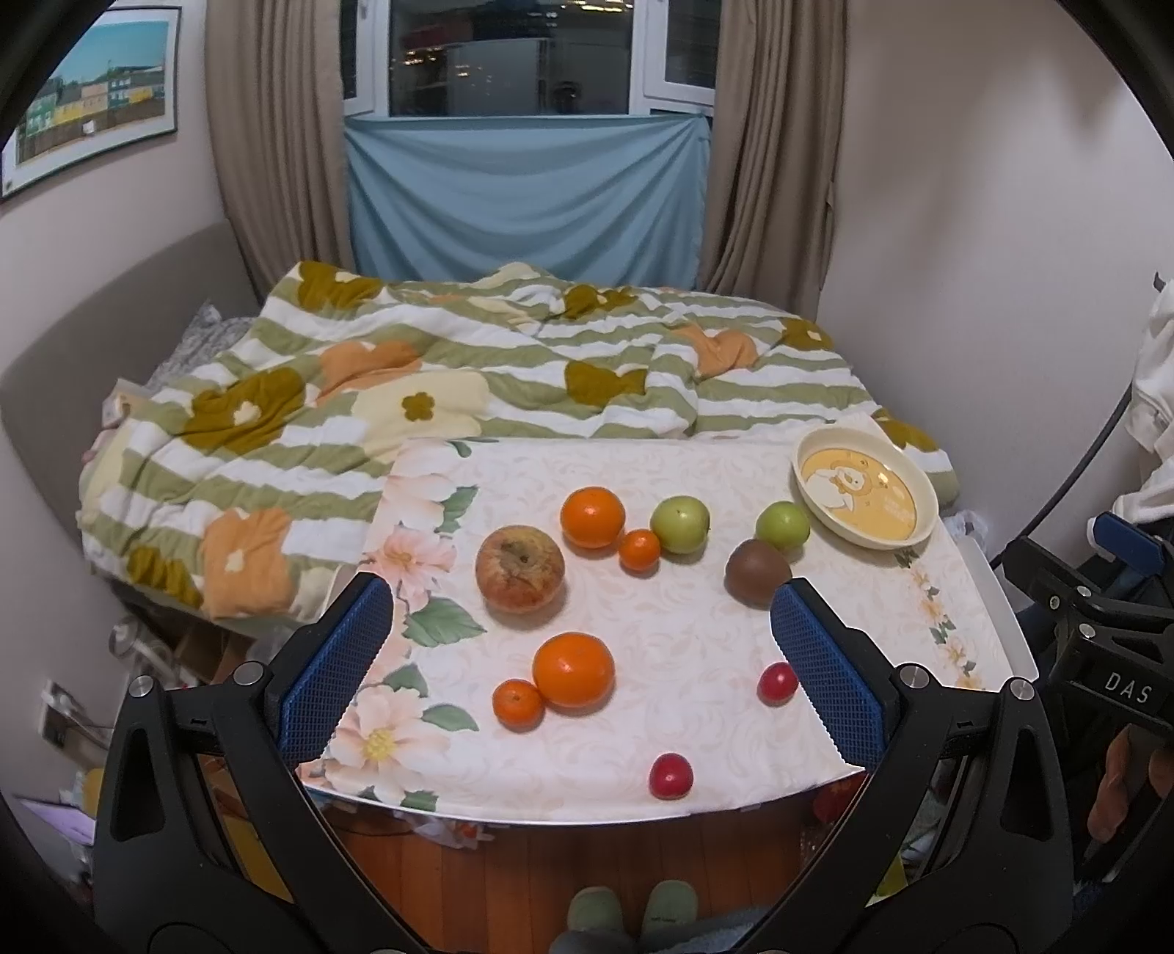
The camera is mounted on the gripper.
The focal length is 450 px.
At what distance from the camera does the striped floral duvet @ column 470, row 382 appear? Maybe 88.4 cm.
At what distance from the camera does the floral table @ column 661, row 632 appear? Maybe 34.7 cm.
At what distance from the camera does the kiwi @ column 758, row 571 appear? Maybe 35.4 cm.
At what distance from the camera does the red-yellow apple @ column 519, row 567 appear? Maybe 33.0 cm.
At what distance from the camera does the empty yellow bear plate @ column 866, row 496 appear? Maybe 46.3 cm.
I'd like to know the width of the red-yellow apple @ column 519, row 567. Roughly 6.9 cm.
